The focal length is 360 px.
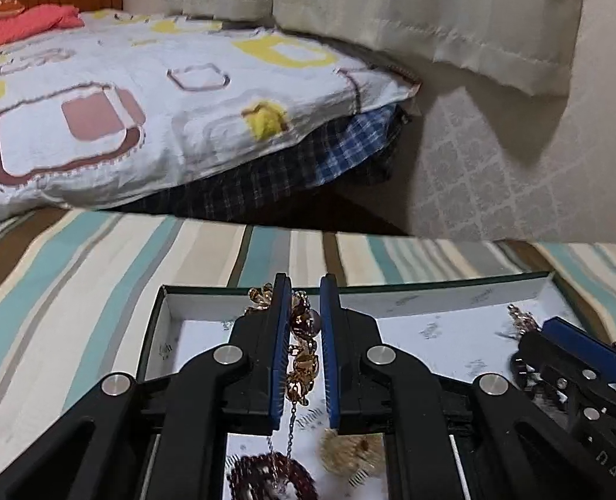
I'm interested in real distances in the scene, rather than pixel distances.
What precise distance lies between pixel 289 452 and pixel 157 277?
0.585ft

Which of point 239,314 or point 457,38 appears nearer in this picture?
point 239,314

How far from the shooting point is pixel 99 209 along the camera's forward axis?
408 mm

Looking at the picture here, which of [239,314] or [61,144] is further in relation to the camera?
[61,144]

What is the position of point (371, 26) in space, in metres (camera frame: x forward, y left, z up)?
(0.697, -0.148, 0.501)

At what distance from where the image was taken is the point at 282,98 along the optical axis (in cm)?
61.0

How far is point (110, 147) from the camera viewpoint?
1.420ft

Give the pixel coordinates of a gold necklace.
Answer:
[303, 355]

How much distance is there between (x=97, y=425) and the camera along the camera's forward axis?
5.4 centimetres

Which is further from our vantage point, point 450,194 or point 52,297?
point 450,194

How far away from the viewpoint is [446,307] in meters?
0.28

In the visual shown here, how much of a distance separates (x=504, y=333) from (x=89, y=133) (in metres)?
0.55

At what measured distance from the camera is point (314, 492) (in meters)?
0.17

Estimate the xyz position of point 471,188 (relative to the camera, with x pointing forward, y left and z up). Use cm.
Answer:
(85.1, -41.9, 14.6)

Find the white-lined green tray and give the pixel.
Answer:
(166, 296)

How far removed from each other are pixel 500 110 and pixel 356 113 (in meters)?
0.35

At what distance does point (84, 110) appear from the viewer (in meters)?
0.45

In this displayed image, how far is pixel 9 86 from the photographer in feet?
1.61

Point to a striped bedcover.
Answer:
(13, 317)

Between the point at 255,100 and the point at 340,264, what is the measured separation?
1.275ft
